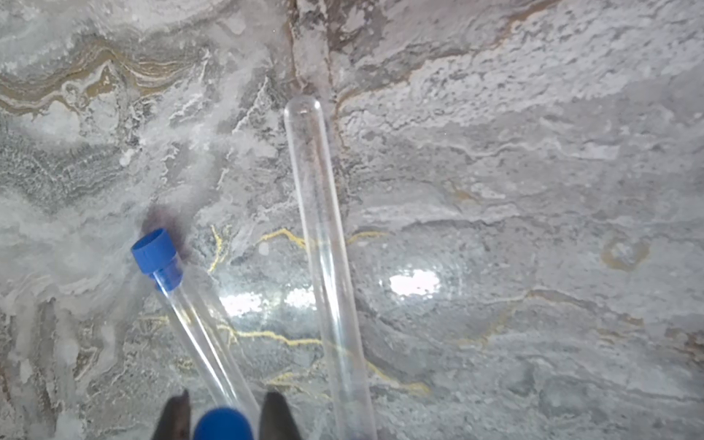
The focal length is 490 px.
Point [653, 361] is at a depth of 22.2 centimeters.
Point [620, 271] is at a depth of 20.8 centimeters.
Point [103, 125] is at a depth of 17.0 centimeters.
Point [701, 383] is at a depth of 22.6 centimeters.
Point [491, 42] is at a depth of 17.5 centimeters.
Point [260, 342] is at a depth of 20.7 centimeters.
